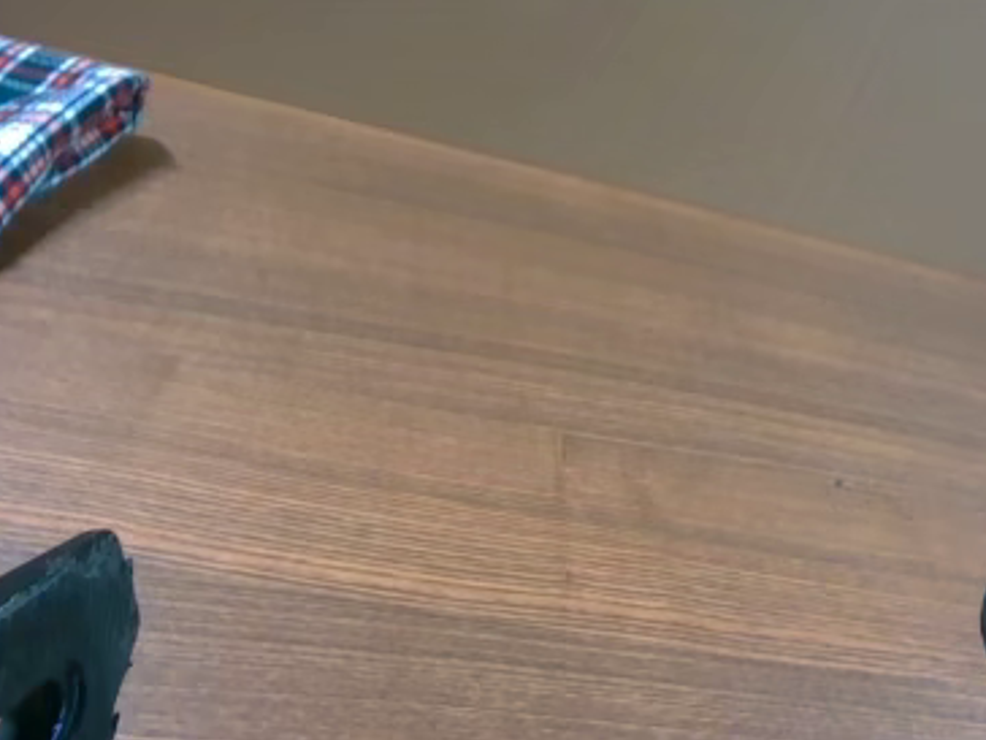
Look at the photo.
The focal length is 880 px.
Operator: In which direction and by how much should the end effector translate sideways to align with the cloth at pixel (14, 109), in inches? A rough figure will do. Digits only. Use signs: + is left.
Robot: 10
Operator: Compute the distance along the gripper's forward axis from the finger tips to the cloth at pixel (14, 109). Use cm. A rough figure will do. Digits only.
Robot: 33
